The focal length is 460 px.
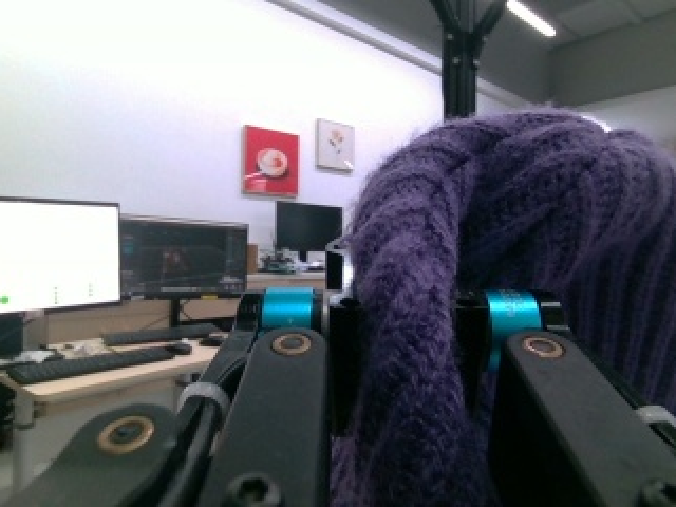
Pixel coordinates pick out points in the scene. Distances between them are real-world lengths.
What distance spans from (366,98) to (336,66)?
0.408 meters

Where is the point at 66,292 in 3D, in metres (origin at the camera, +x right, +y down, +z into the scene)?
(-0.886, 0.128, 1.503)

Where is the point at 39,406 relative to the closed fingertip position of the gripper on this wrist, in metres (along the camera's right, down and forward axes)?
(-1.018, 0.509, 1.436)

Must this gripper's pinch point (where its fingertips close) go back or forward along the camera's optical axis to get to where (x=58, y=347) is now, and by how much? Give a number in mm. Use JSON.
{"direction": "forward", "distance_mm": 1498}

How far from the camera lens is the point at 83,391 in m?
1.216

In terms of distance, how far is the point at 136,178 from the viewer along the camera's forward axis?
2976 millimetres

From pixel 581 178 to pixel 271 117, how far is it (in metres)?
3.726

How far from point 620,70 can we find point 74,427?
6.760m

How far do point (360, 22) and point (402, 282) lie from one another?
4.602 metres

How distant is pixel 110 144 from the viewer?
2880mm

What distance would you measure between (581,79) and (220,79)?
5053 mm

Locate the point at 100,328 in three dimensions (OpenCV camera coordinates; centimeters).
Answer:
(-119.0, 37.6, 230.6)

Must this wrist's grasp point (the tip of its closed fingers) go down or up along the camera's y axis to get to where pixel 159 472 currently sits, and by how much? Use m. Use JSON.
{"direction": "down", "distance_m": 0.017}

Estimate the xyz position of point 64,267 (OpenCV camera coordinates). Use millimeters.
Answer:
(-889, 45, 1497)

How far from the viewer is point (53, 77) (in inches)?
105.68

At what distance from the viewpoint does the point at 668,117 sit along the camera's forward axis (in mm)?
5793

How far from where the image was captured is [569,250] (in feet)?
0.310

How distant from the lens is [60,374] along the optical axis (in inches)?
49.86

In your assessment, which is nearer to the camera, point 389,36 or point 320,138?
point 320,138

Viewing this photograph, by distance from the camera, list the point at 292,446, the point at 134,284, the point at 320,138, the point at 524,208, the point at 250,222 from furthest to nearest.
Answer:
the point at 320,138, the point at 250,222, the point at 134,284, the point at 524,208, the point at 292,446

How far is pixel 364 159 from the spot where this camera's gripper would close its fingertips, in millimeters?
4206

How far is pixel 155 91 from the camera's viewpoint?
120.15 inches

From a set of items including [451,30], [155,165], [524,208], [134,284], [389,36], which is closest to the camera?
[524,208]

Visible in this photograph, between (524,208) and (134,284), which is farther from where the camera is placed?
(134,284)

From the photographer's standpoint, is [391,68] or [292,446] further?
[391,68]

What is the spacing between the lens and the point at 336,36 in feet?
13.251

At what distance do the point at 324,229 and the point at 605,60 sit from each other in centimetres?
478.7
